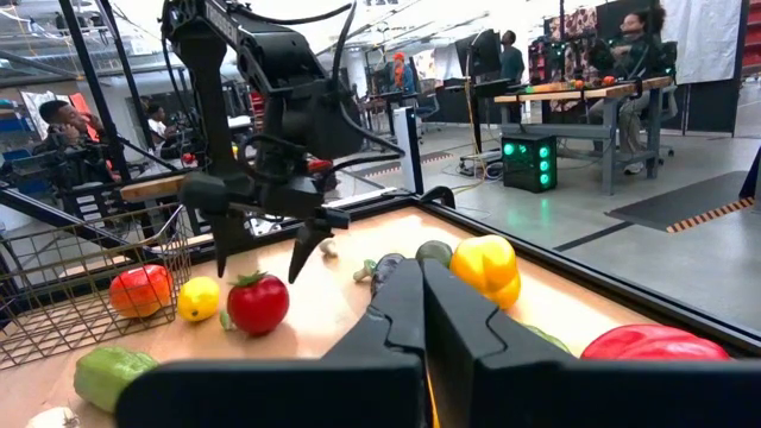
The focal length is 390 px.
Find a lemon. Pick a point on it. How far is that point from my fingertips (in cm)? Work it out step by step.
Where the fingertips would meet: pixel (416, 281), depth ≈ 10.9 cm
Lemon: pixel (199, 291), depth ≈ 50.1 cm
Ahead = object depth - fingertip depth = 50.1 - 10.9 = 39.2 cm
Right of the fingertips ≈ -24.4 cm
Down from the fingertips ≈ 8.1 cm
Distance = √(ahead² + right² + down²) = √(39.2² + (-24.4)² + 8.1²) = 46.9 cm
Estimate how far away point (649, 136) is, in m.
3.357
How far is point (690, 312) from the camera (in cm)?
35.5
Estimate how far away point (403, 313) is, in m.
0.074
